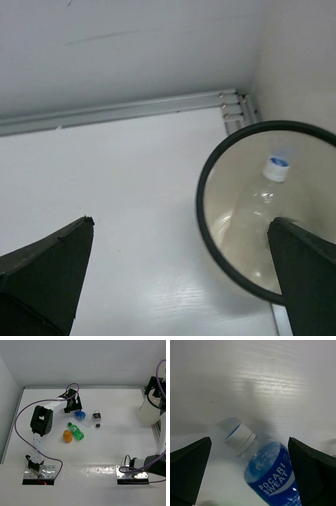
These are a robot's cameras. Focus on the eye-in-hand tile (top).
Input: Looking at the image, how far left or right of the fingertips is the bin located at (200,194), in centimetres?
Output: 1.8 cm right.
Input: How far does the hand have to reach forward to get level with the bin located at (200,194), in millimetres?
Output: ~99 mm.
